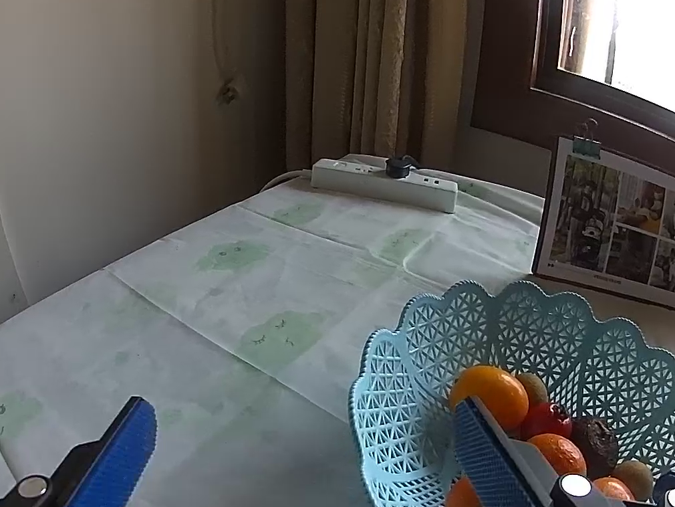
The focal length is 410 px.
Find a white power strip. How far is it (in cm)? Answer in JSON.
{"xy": [347, 177], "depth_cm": 50.0}
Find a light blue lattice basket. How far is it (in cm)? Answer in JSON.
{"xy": [596, 367], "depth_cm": 21.2}
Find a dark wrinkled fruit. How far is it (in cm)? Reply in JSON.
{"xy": [599, 445], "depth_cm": 16.5}
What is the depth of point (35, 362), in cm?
23.5
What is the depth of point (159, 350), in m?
0.26
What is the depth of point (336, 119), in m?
0.78
